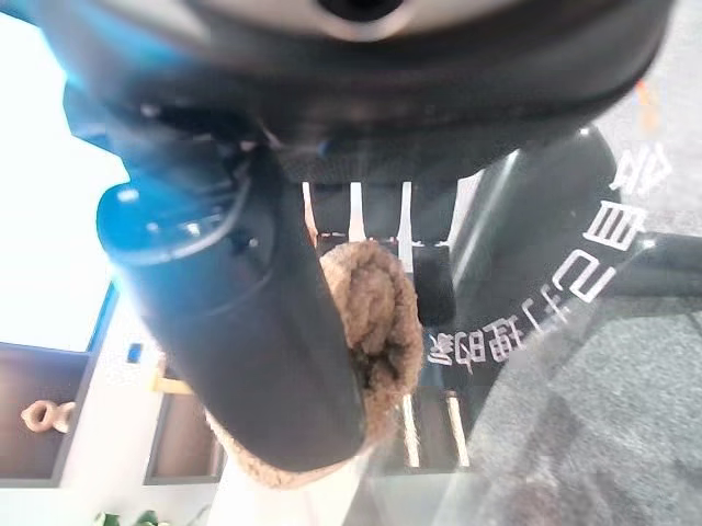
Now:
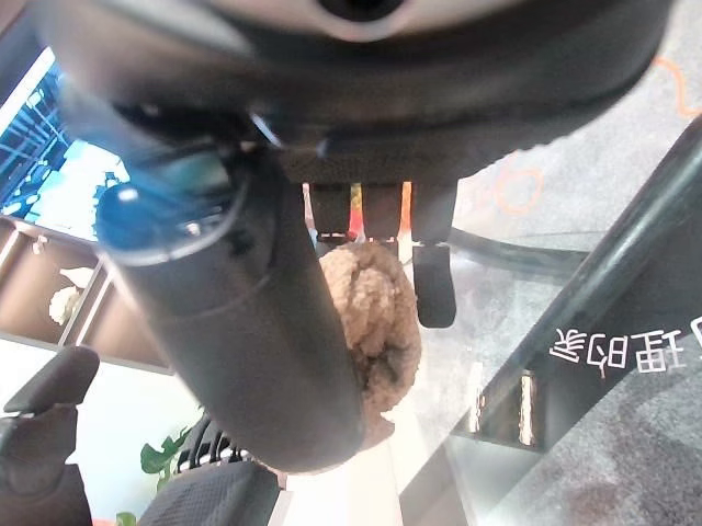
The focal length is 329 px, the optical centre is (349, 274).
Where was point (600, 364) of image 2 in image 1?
[467, 361]
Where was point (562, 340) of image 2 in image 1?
[435, 345]
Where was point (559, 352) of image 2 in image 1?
[436, 358]
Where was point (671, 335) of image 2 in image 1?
[512, 321]
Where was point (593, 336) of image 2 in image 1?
[459, 337]
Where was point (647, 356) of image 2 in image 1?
[499, 344]
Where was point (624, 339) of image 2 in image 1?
[481, 333]
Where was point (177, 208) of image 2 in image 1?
moved
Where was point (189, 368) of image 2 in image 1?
on the gripper
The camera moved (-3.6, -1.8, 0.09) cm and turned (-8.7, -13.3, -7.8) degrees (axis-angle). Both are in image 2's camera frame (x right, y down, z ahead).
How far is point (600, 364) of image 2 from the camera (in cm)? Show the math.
Match in image 1: (467, 361)
Lens distortion: small
Without the rotation = (467, 361) rotated by (8.7, 13.3, 7.8) degrees = (545, 338)
Parallax in x = 545 - 600 = -55 px
Pixels from centre = 545 - 349 = 196 px
Depth = (focal length * move right - pixels from centre * move ahead) / parallax = (329 * (-3.6) - 196 * 0.09) / (-55) = (-1184.4 - 17.64) / (-55) = -1202.04 / (-55) = 21.9 cm
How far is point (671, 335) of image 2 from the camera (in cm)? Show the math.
Match in image 1: (512, 321)
Lens distortion: small
Without the rotation = (512, 321) rotated by (8.7, 13.3, 7.8) degrees = (611, 304)
Parallax in x = 611 - 671 = -60 px
Pixels from centre = 611 - 349 = 262 px
Depth = (focal length * move right - pixels from centre * move ahead) / parallax = (329 * (-3.6) - 262 * 0.09) / (-60) = (-1184.4 - 23.58) / (-60) = -1207.98 / (-60) = 20.1 cm
